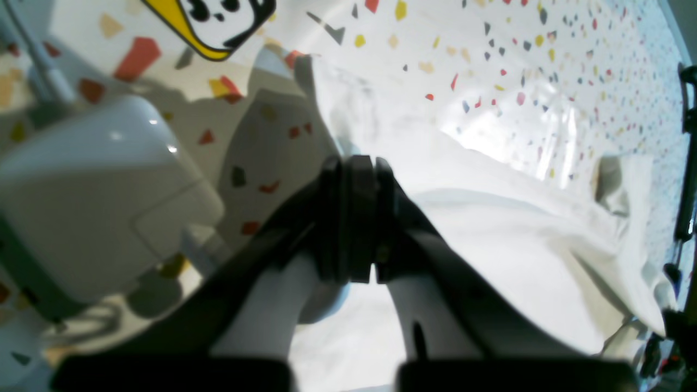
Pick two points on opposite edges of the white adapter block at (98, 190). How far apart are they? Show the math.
Actual size: about 5.5 cm
Endpoints: (51, 126), (153, 266)
Size in pixels = sqrt((153 - 51)^2 + (266 - 126)^2) = 173 px
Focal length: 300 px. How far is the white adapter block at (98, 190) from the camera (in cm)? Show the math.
Distance = focal length * actual size / size in pixels = 300 * 5.5 / 173 = 9.5 cm
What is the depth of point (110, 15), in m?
0.114
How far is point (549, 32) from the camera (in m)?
0.274
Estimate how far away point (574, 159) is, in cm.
32.0
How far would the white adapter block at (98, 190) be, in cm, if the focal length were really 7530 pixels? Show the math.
Distance = focal length * actual size / size in pixels = 7530 * 5.5 / 173 = 239.4 cm
